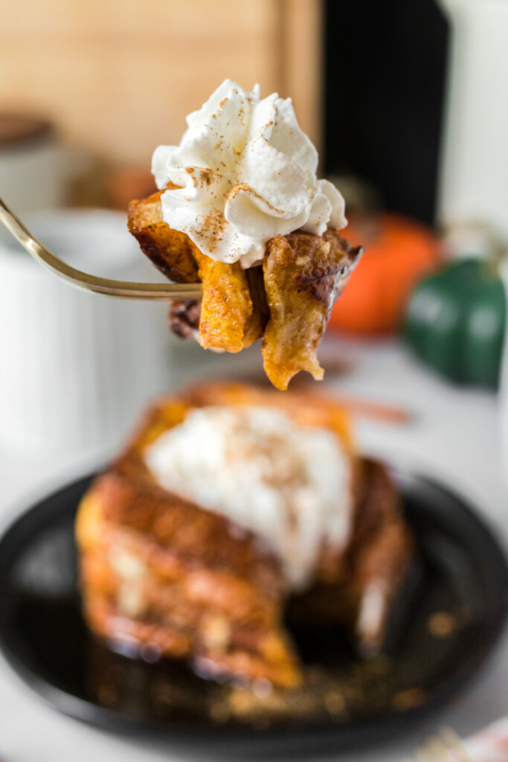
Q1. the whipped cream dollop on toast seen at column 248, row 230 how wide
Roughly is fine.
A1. 0.05 metres.

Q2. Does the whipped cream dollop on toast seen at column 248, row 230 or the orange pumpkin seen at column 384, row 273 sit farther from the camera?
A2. The orange pumpkin.

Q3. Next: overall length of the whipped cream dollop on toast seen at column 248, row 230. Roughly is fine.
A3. 0.07 metres.

